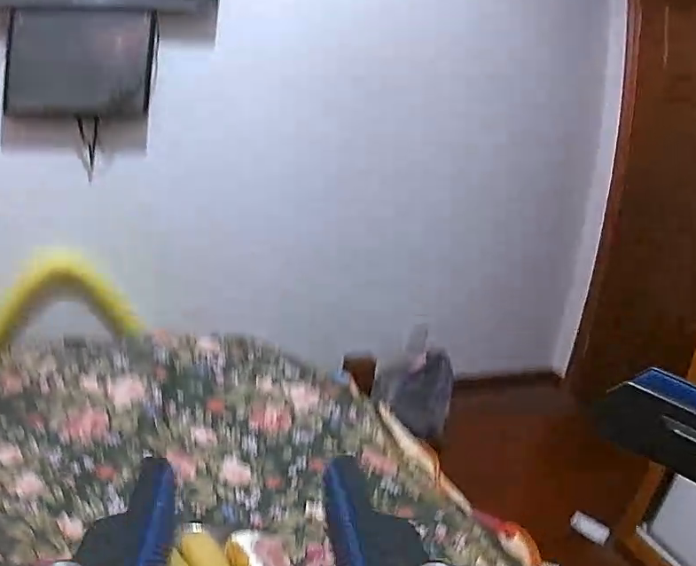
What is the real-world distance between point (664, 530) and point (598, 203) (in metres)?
1.446

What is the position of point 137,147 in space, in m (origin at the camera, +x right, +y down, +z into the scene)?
(-0.573, -0.390, 1.415)

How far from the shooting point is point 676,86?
1.829 metres

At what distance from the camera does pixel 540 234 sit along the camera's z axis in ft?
7.241

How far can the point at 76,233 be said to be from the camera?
139.9 centimetres

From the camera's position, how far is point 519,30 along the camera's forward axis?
187.3cm

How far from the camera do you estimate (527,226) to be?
7.092 ft

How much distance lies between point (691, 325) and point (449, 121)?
3.941ft

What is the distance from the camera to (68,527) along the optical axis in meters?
0.440

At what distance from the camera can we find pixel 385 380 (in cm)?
173.8

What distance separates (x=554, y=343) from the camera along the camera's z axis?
2475 millimetres

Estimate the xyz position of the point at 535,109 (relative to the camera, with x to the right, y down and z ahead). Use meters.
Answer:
(0.763, -0.690, 2.011)

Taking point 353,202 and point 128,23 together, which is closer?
point 128,23

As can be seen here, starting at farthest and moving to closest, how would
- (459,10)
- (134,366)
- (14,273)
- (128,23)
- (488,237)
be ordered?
(488,237)
(459,10)
(14,273)
(128,23)
(134,366)

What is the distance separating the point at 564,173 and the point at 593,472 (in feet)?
3.935

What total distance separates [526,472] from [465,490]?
0.300m

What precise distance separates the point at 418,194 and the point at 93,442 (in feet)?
4.870

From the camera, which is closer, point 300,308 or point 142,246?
point 142,246

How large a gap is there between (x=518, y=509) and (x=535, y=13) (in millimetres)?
1792

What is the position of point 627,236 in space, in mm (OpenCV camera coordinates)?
(1206, -219, 2119)

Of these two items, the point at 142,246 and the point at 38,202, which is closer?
the point at 38,202

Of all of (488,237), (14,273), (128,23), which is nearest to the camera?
(128,23)

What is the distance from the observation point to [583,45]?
204.1cm
